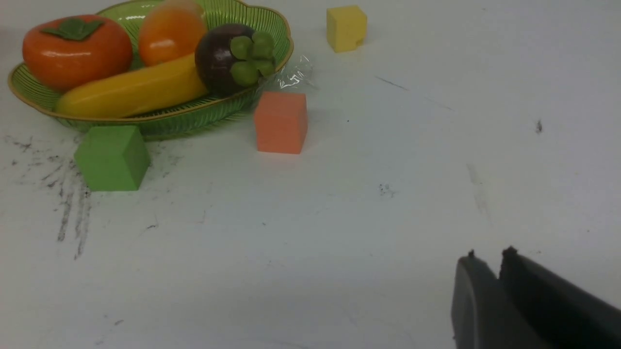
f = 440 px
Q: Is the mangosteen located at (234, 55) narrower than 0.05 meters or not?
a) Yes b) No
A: b
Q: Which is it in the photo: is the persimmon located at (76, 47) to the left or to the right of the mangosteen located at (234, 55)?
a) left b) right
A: a
